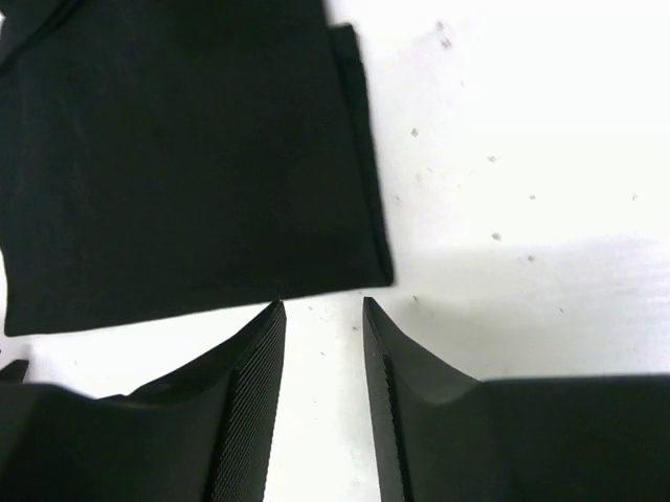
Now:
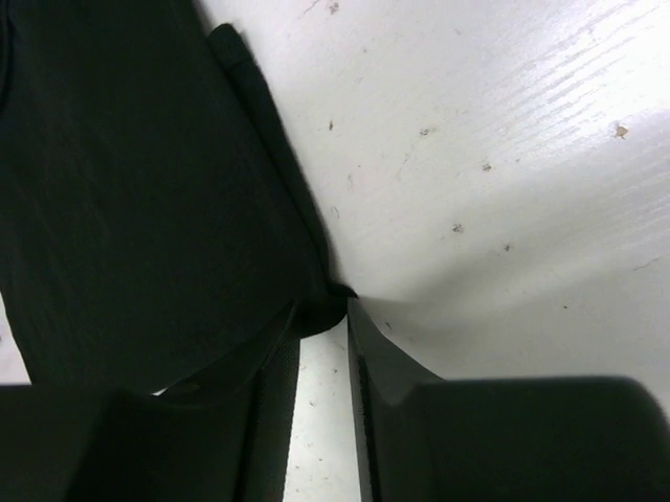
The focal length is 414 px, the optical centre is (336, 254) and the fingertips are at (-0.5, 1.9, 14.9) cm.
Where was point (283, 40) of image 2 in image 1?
[393, 53]
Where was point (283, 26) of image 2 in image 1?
[397, 42]
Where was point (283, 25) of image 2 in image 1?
[397, 41]
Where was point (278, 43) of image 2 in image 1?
[388, 54]
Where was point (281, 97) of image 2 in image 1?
[375, 96]
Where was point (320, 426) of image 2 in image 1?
[331, 373]
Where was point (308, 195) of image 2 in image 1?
[376, 181]
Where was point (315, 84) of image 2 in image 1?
[410, 96]
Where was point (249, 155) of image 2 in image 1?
[335, 134]
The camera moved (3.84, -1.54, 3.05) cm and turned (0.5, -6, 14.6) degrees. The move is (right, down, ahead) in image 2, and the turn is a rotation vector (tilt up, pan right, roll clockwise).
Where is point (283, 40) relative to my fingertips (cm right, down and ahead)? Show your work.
In image 1: (393, 53)
Lens distortion: small
With the camera's turn undone = (393, 53) rotated by (-0.5, 6, -14.6) degrees = (384, 41)
Shift in x = 384 - 283 = 101 px
Pixels from centre = 384 - 336 = 48 px
Depth = (focal length * move right - pixels from centre * move ahead) / shift = (414 * 3.84 - 48 * 3.05) / 101 = (1589.76 - 146.4) / 101 = 1443.36 / 101 = 14.3 cm
Right of the camera = (x - centre x) * depth / focal length = (283 - 336) * 14.3 / 414 = -1.8 cm
Down from the camera = (y - centre y) * depth / focal length = (40 - 254) * 14.3 / 414 = -7.4 cm
From the fingertips = (right, down, depth) - fingertips = (-1.8, -7.4, 14.3) - (-0.5, 1.9, 14.9) = (-1.3, -9.3, -0.6) cm
Would the fingertips close on that exact spot? no
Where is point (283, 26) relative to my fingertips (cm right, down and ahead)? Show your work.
In image 1: (397, 42)
Lens distortion: small
With the camera's turn undone = (397, 42) rotated by (-0.5, 6, -14.6) degrees = (385, 29)
Shift in x = 385 - 283 = 102 px
Pixels from centre = 385 - 336 = 49 px
Depth = (focal length * move right - pixels from centre * move ahead) / shift = (414 * 3.84 - 49 * 3.05) / 102 = (1589.76 - 149.45) / 102 = 1440.31 / 102 = 14.1 cm
Right of the camera = (x - centre x) * depth / focal length = (283 - 336) * 14.1 / 414 = -1.8 cm
Down from the camera = (y - centre y) * depth / focal length = (26 - 254) * 14.1 / 414 = -7.8 cm
From the fingertips = (right, down, depth) - fingertips = (-1.8, -7.8, 14.1) - (-0.5, 1.9, 14.9) = (-1.3, -9.7, -0.8) cm
Would the fingertips close on that exact spot? no
